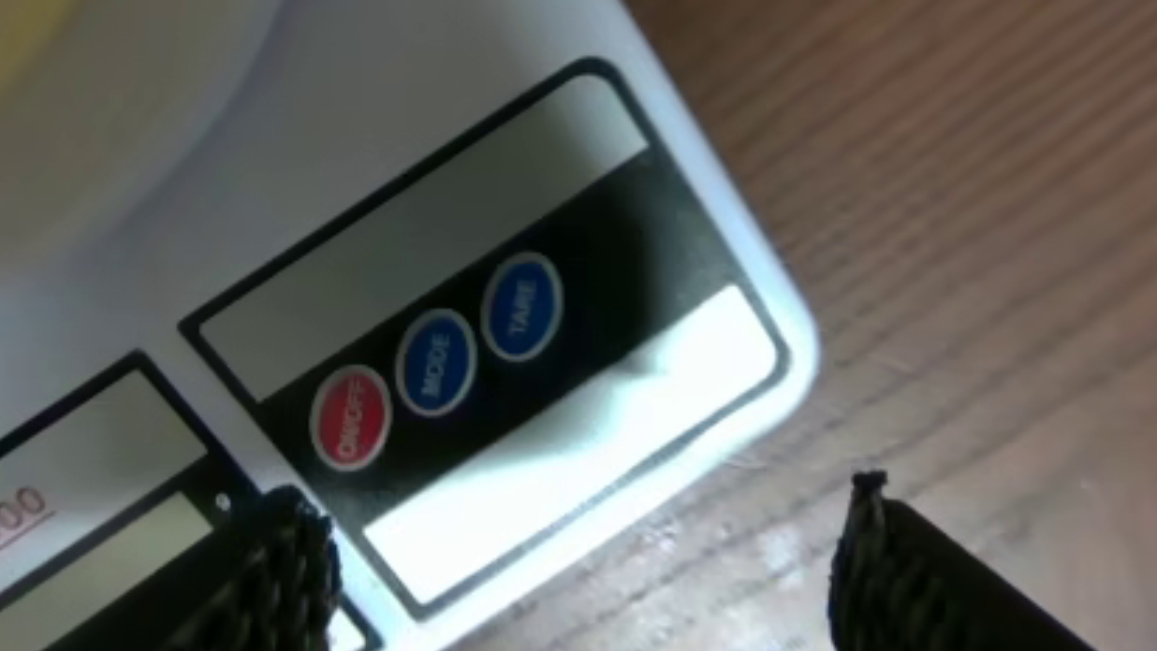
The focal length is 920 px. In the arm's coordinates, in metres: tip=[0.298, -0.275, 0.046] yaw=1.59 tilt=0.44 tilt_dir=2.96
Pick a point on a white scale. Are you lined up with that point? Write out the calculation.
White scale: pixel (341, 253)
Going straight down, the gripper lands at: (563, 457)
Gap right in the image ≈ -0.030 m
Gap up in the image ≈ 0.030 m
Image right, in the arm's axes = (cos(yaw), sin(yaw)) = (cos(1.59), sin(1.59)) = (-0.019, 1.000)
Image up, in the arm's axes = (-sin(yaw), cos(yaw)) = (-1.000, -0.019)
Move = gap right · image right + gap up · image up = -0.030 · (-0.019, 1.000) + 0.030 · (-1.000, -0.019) = (-0.029, -0.031) m
New position = tip + move = (0.298, -0.275) + (-0.029, -0.031) = (0.269, -0.306) m
Distance to move = √((-0.029)² + (-0.031)²) = 0.042 m
Lined up (within 0.02 m)? 0.042 ≥ 0.02, so no
